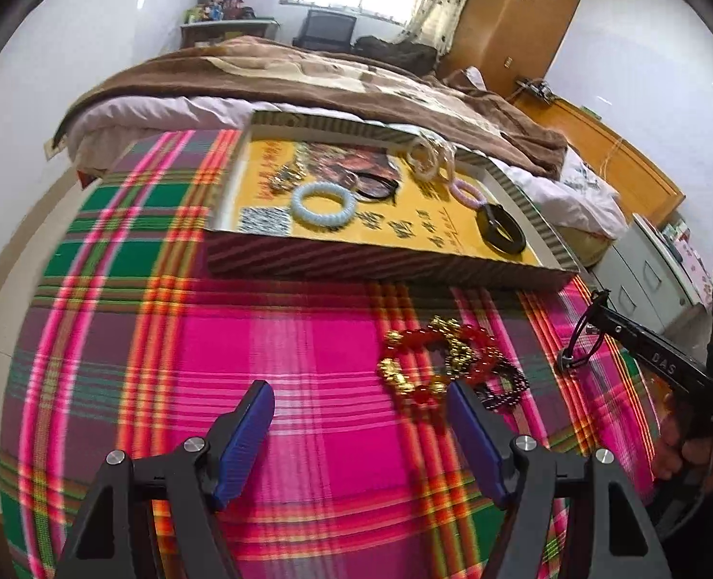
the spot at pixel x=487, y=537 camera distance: 103 millimeters
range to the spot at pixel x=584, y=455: 144 millimeters
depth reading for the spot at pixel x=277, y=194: 231 millimeters
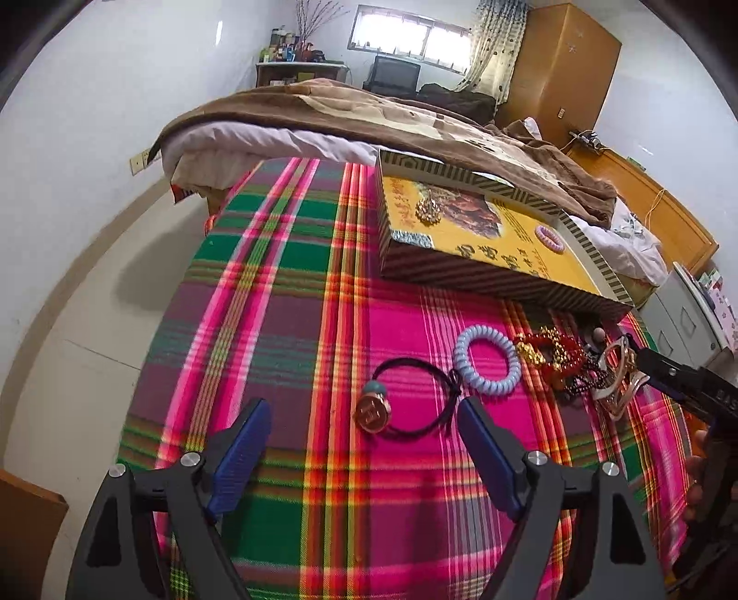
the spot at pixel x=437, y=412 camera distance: 151 millimeters
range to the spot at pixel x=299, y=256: 212 millimeters
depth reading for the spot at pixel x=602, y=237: 665 millimeters
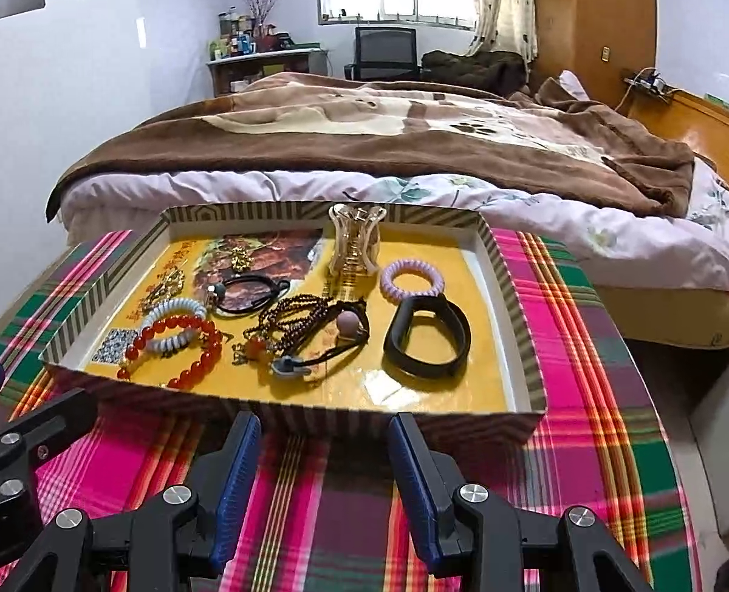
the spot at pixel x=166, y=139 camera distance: 747 millimeters
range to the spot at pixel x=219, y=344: 238 millimeters
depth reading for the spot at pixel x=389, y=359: 239 millimeters
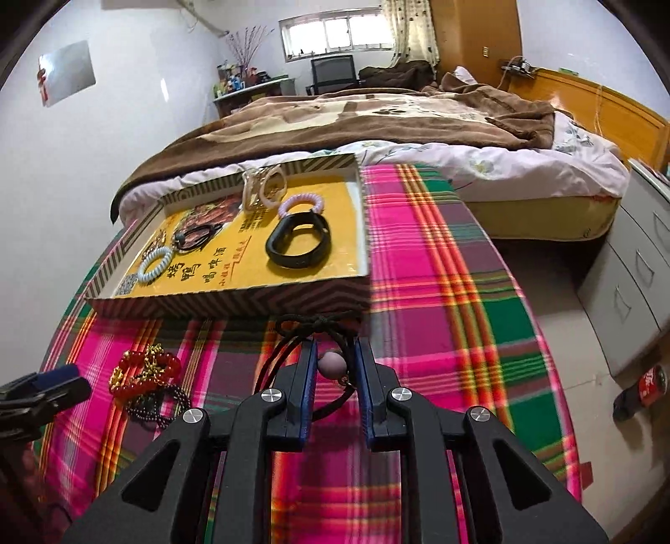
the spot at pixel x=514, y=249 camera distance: 834 millimeters
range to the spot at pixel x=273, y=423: 68 millimeters
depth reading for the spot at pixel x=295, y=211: 282 millimeters
